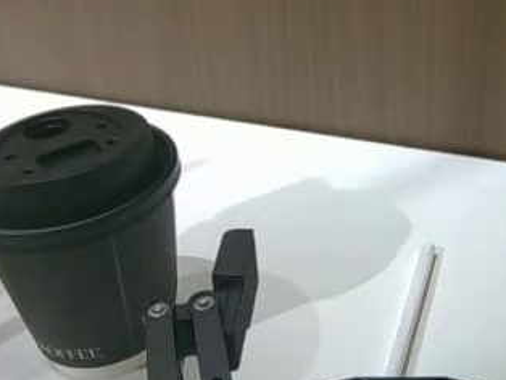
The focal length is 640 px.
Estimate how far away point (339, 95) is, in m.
0.475
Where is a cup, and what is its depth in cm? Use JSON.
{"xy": [63, 195], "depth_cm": 23.9}
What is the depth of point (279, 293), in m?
0.340
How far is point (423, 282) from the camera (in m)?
0.340
